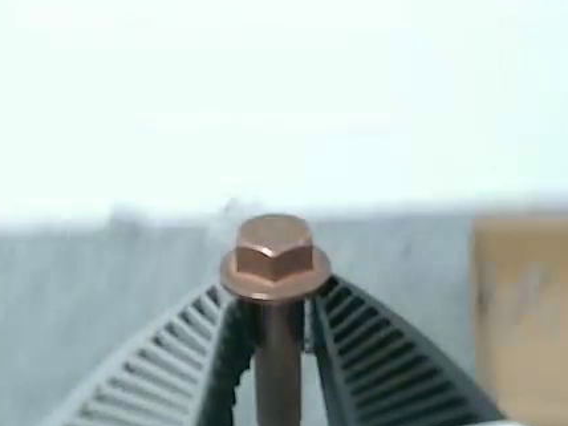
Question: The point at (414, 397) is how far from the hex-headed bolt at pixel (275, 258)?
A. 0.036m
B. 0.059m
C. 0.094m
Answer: A

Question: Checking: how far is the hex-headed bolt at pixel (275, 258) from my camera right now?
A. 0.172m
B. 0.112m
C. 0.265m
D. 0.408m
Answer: B

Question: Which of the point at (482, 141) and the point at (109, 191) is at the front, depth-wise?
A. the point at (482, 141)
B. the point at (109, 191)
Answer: A

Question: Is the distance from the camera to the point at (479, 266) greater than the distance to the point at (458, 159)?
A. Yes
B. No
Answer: B

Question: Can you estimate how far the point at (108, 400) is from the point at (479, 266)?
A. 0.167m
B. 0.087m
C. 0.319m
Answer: C

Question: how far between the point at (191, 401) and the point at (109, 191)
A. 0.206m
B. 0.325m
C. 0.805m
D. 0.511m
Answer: D

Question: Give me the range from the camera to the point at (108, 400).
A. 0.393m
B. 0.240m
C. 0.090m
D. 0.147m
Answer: C

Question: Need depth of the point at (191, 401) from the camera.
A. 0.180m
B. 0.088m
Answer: B

